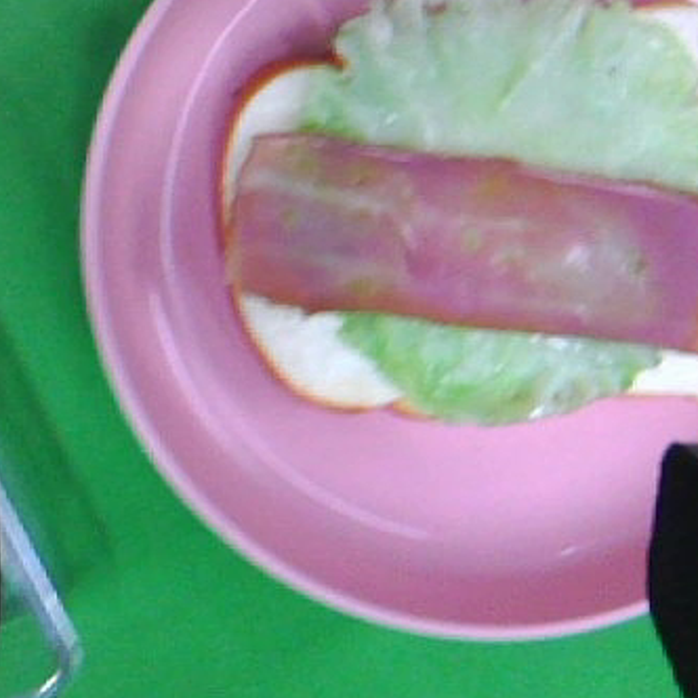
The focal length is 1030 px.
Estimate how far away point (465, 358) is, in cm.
26.6
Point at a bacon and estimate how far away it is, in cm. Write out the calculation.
Position in the image: (341, 223)
Endpoints: (470, 325), (492, 158)
Size in the image = √((492 − 470)² + (325 − 158)²) = 168 px
Actual size ≈ 4.2 cm
Depth = focal length × actual size ÷ size in the image = 1030 × 4.2 ÷ 168 = 25.8 cm
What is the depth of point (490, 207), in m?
0.257
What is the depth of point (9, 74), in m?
0.270
